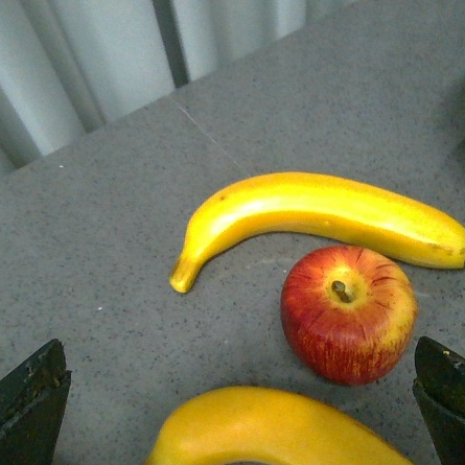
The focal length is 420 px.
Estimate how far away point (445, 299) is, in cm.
25.7
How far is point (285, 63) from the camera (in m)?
0.435
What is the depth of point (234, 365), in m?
0.259
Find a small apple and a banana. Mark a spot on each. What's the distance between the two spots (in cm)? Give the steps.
Small apple: pixel (348, 303), depth ≈ 20.9 cm
Banana: pixel (344, 209), depth ≈ 26.8 cm
Difference across the image ≈ 5.7 cm
Depth difference = 26.8 - 20.9 = 5.9 cm
Distance = √(difference across the image² + depth difference²) = √(5.7² + 5.9²) = 8.2 cm
